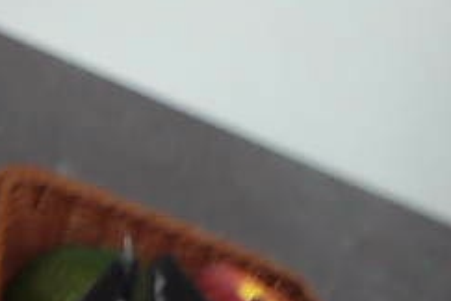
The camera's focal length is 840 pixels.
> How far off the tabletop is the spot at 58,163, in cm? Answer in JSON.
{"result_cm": 0.0}
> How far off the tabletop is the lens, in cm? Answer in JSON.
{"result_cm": 28.1}
